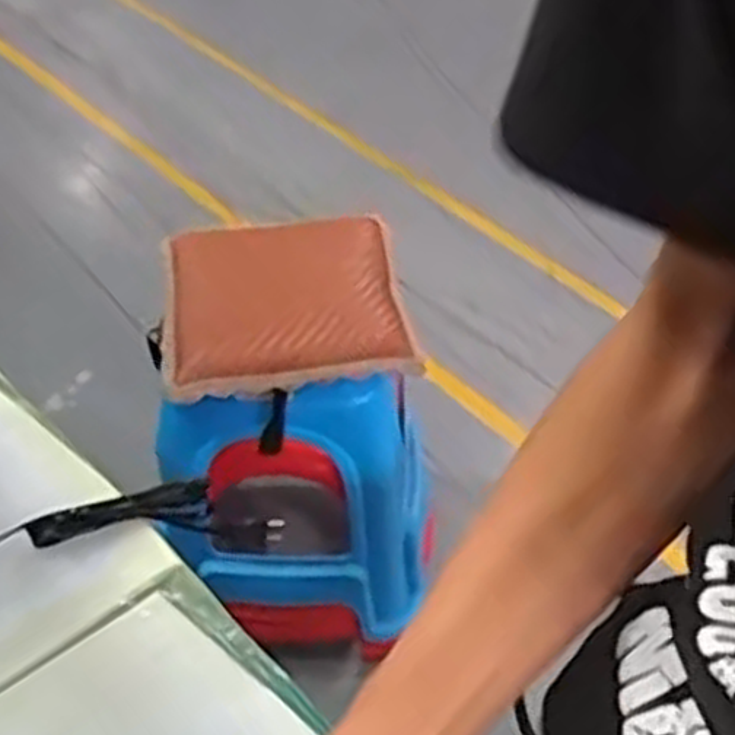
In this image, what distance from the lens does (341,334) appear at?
4.390 feet

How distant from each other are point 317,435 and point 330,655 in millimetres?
410

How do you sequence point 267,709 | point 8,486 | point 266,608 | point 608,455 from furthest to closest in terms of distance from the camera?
point 266,608 > point 8,486 > point 267,709 > point 608,455

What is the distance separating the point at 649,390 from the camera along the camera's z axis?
0.429 meters

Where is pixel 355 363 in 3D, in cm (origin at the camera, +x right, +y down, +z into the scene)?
(-1.5, -0.3, 130.0)

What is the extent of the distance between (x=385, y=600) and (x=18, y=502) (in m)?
0.754

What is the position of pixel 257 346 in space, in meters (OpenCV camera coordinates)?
(-0.129, -0.024, 1.322)

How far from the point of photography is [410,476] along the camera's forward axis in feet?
5.027

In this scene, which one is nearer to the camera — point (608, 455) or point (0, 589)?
point (608, 455)

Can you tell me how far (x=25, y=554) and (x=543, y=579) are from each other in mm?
519

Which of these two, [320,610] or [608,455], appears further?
[320,610]

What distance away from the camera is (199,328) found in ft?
4.408

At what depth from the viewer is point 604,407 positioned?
17.08 inches

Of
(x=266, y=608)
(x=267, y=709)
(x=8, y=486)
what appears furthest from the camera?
(x=266, y=608)

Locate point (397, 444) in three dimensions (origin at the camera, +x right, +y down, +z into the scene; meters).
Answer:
(0.039, 0.102, 1.489)

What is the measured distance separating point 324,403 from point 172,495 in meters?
0.464

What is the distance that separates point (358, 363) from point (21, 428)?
0.444 metres

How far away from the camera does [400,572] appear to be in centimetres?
159.4

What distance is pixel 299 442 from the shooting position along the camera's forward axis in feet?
4.495

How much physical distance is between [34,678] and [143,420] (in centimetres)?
108.6

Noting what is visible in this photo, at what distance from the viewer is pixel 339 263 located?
4.679 feet

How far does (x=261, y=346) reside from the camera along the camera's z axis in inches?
52.13
